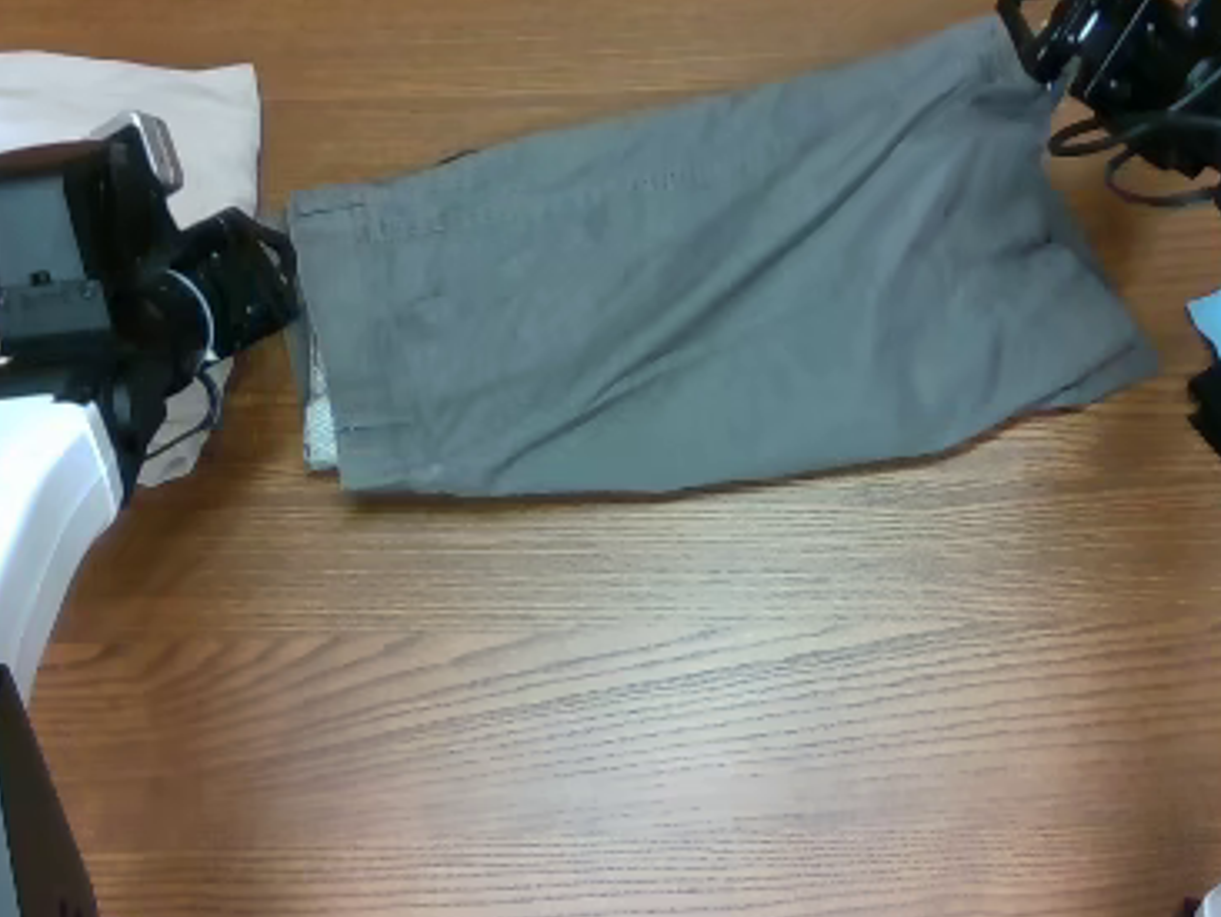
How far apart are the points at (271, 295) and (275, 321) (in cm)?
1.4
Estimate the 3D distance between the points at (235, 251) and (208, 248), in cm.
1.5
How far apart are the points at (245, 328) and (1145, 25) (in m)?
0.49
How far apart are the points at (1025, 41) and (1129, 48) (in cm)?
5.8
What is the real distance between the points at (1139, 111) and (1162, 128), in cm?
1.7
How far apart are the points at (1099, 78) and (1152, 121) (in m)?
0.04
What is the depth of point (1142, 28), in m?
0.78
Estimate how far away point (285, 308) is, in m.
0.78
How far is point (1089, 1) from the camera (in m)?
0.78
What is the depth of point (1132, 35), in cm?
77.7
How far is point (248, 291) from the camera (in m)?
0.78
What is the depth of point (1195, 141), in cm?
76.4
